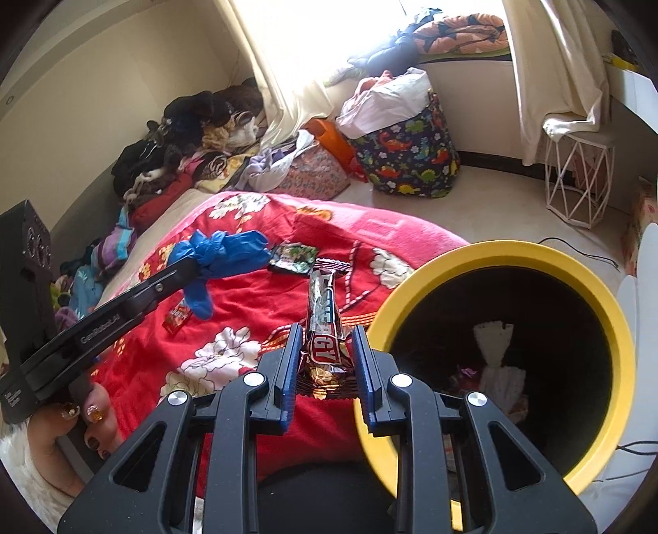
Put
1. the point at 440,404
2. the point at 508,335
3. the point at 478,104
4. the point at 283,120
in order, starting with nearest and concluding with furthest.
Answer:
1. the point at 440,404
2. the point at 508,335
3. the point at 478,104
4. the point at 283,120

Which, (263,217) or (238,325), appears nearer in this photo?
(238,325)

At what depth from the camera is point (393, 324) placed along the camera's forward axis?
22.1 centimetres

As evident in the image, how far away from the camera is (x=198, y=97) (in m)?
1.308

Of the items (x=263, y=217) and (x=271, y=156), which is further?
(x=271, y=156)

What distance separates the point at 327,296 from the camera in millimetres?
127

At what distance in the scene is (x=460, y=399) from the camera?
7.2 centimetres

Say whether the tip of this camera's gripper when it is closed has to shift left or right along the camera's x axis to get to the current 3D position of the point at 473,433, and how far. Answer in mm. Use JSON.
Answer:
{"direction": "right", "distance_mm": 41}

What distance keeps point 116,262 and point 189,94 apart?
6.063 feet

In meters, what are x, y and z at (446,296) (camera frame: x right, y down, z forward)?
(0.129, 0.030, 0.251)

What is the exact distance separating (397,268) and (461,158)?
1.324 metres

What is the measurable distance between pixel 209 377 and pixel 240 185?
1.518 m

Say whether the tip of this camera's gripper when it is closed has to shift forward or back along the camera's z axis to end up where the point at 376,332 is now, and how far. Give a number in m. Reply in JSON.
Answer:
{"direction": "forward", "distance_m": 0.088}

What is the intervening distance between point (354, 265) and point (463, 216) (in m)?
0.936

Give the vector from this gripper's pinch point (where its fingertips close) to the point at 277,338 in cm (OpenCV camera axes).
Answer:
(-5.7, 4.2, 14.6)

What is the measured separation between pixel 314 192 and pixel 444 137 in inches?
31.40

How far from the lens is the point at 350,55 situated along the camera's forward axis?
1228 mm

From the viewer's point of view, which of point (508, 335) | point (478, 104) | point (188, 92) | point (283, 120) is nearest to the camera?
point (508, 335)

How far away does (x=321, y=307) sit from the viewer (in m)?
0.123

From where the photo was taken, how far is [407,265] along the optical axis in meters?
0.289

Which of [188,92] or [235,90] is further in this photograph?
[188,92]

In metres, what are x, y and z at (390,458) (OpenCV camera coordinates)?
(0.044, 0.134, 0.138)

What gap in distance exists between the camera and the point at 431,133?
93.5 centimetres

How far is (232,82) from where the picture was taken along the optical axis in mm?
1814

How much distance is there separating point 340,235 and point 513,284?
0.233m

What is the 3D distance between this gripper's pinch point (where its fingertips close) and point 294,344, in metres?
0.030

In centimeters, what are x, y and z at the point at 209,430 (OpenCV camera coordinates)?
(-3.9, 5.3, 6.4)
